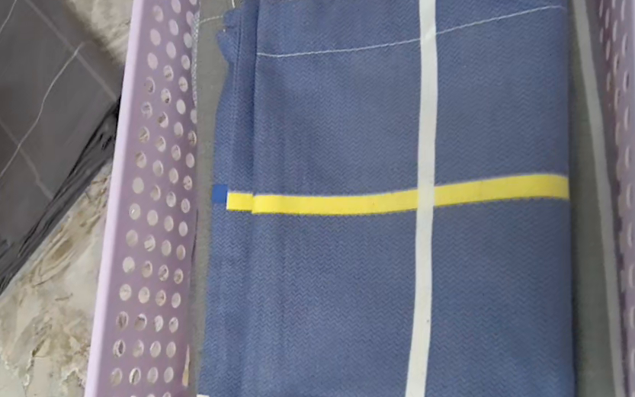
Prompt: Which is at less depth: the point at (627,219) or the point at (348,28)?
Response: the point at (627,219)

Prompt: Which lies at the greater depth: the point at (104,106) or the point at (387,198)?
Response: the point at (104,106)

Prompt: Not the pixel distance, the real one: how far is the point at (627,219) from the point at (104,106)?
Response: 13.9 inches

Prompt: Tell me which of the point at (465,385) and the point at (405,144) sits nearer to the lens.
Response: the point at (465,385)

